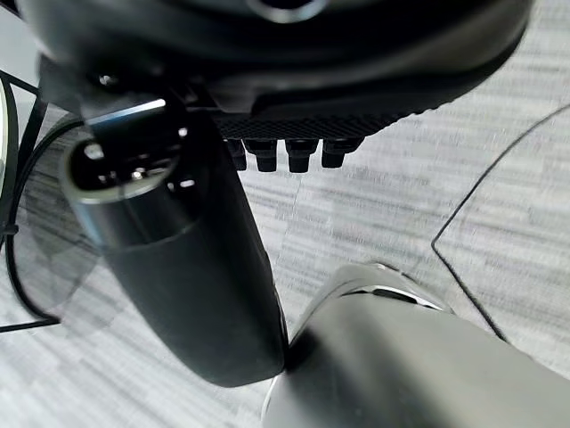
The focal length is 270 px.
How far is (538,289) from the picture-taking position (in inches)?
19.97

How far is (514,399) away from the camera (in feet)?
0.30

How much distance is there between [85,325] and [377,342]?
3.628 feet

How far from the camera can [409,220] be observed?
603 millimetres

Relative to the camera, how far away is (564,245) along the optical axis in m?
0.50

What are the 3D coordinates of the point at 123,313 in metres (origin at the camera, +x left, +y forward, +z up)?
(0.506, 0.851, -0.289)

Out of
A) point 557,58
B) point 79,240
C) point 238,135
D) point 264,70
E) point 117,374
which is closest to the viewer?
point 264,70

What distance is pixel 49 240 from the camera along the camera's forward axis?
104.2 centimetres

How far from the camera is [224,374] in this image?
78 mm

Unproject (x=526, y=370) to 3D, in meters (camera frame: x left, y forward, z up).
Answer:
(-0.098, 0.107, -0.060)

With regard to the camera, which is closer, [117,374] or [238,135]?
[238,135]

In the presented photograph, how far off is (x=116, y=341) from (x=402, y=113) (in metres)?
1.03

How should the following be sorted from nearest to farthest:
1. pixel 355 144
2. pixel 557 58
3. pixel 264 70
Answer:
pixel 264 70 < pixel 355 144 < pixel 557 58

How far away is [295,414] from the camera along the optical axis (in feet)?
0.29

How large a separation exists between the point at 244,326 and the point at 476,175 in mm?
663

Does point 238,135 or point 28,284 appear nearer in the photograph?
point 238,135

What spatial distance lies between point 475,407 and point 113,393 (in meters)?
1.05

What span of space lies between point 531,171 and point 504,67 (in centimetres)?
23.5

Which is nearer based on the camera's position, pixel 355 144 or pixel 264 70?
pixel 264 70

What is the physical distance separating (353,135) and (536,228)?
62.4 centimetres

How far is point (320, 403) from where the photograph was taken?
3.52 inches

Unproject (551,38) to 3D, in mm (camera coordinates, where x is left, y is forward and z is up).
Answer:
(-558, 546, 380)

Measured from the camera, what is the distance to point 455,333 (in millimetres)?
114
